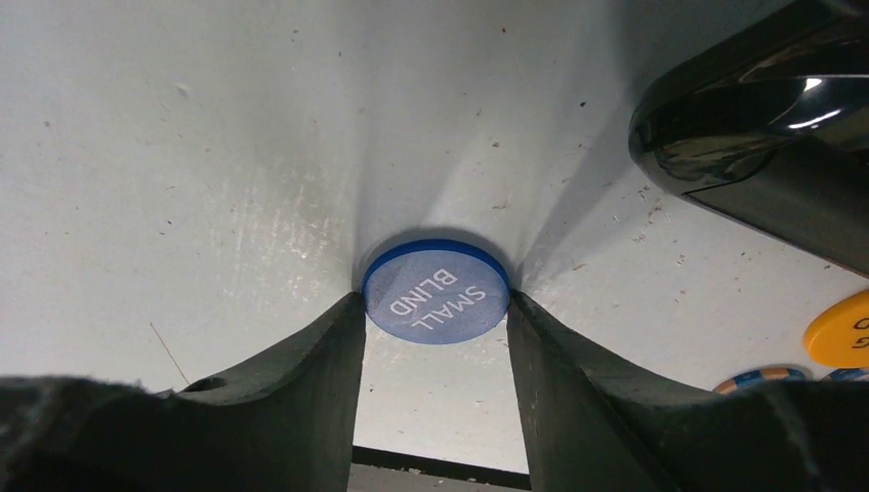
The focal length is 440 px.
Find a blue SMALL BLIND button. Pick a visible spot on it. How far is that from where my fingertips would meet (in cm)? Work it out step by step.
Where the fingertips would meet: pixel (436, 298), depth ≈ 14.9 cm
Blue SMALL BLIND button: pixel (436, 286), depth ≈ 13.9 cm
Ahead = object depth - fingertip depth = 13.9 - 14.9 = -1.0 cm
Right of the fingertips ≈ 0.0 cm
Down from the fingertips ≈ -0.5 cm
Total distance = √(ahead² + right² + down²) = √((-1.0)² + 0.0² + (-0.5)²) = 1.1 cm
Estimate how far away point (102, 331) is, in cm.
16.3
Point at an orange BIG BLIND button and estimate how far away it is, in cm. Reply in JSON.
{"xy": [837, 333], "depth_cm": 15.9}
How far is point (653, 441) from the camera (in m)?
0.051
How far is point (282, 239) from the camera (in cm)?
13.1
